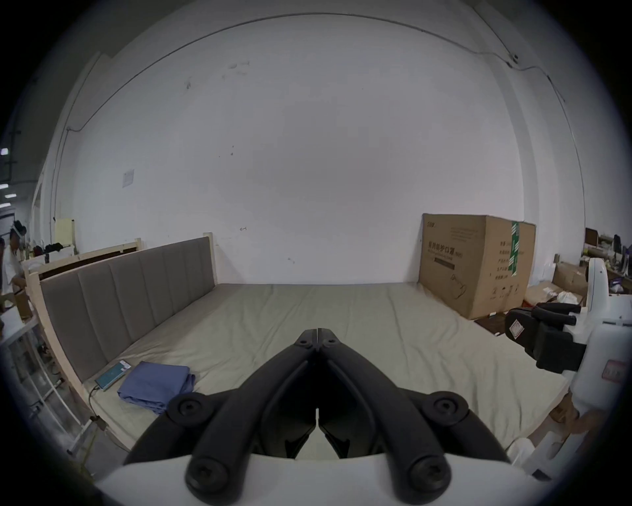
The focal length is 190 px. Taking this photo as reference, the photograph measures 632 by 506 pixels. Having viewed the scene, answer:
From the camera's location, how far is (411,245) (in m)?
1.22

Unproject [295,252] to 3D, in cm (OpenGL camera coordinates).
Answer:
(-14.0, 0.9, -124.9)

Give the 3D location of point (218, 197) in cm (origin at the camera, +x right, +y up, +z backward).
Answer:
(-70.2, 40.5, -118.8)

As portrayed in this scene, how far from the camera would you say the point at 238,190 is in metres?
1.18

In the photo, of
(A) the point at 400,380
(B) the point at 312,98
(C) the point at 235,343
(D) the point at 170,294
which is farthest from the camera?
(B) the point at 312,98

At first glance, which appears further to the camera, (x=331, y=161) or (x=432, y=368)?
(x=331, y=161)

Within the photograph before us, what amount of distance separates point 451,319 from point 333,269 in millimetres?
792

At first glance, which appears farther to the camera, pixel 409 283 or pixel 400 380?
pixel 409 283

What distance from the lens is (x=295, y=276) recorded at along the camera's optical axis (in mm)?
1277

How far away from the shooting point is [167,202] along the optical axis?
119.2 centimetres

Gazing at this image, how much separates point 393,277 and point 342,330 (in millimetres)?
723

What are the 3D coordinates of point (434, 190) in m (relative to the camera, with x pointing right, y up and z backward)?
(0.862, 0.459, -1.140)

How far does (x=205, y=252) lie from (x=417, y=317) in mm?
1309

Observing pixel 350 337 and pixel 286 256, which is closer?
pixel 350 337

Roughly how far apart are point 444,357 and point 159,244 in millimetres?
2012

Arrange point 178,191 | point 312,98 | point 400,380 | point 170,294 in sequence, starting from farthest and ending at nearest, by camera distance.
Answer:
point 178,191 > point 312,98 > point 170,294 > point 400,380

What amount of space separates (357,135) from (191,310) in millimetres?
1484

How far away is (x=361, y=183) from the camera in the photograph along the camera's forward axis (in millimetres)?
1158

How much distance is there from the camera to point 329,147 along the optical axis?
111.6 cm

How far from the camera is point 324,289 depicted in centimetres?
117.0

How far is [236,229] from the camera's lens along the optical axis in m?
1.23

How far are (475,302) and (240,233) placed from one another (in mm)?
1448

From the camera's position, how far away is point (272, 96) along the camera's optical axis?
104.1 cm
